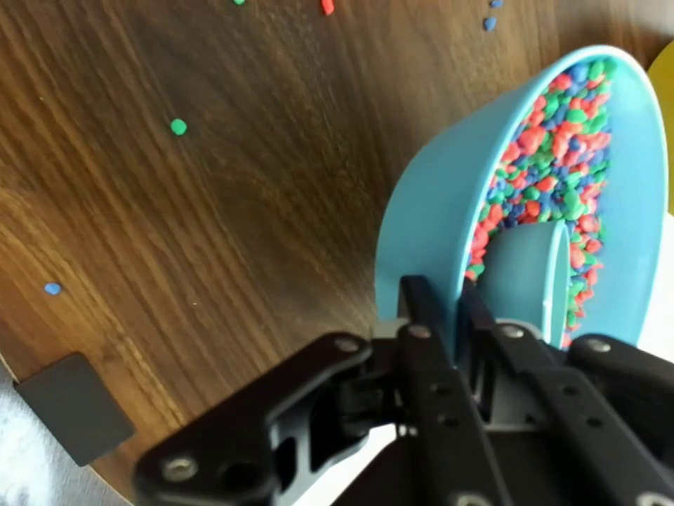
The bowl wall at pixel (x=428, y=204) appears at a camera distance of 16.8 centimeters.
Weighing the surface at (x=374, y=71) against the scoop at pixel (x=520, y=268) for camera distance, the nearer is the scoop at pixel (x=520, y=268).
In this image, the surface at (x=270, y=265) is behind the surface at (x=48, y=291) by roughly 4.7 centimeters.
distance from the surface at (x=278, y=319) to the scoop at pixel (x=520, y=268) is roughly 12.4 centimeters
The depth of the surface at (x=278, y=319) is 26.7 centimeters.
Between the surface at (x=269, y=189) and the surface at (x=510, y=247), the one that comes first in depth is the surface at (x=510, y=247).
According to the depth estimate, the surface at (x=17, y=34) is 18.5 centimeters from the camera.
